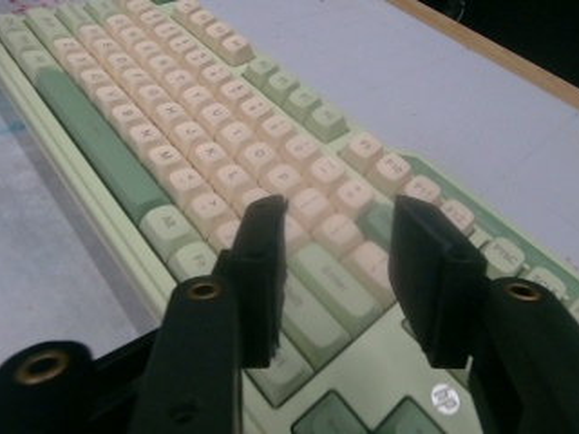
the spot at <473, 230> vs the spot at <149, 281> depth delta: 2.5 centimeters
lens-to-spot at <203, 245> distance: 16.0 centimeters
the spot at <288, 248> distance from lens: 16.3 centimeters
the spot at <507, 187> camera range: 25.5 centimeters
Distance (the spot at <507, 187>, the spot at <203, 245>): 20.6 centimeters
the spot at <223, 58> camera distance: 25.0 centimeters
3D distance between the spot at <368, 49> and the spot at <149, 281>: 29.2 centimeters
camera range to the spot at <368, 49>: 35.2 centimeters
